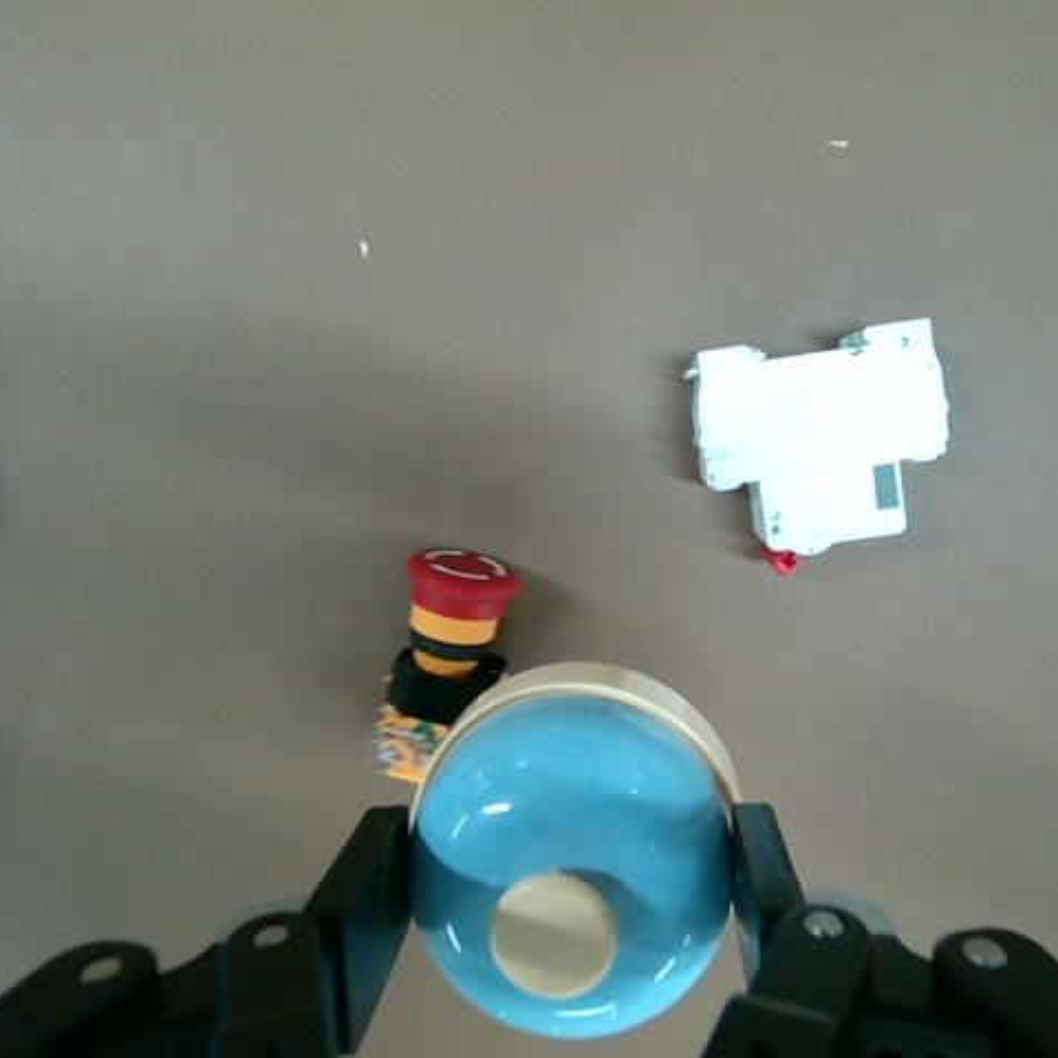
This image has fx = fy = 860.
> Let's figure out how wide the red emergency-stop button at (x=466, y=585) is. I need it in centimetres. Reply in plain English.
3.5 centimeters or so.
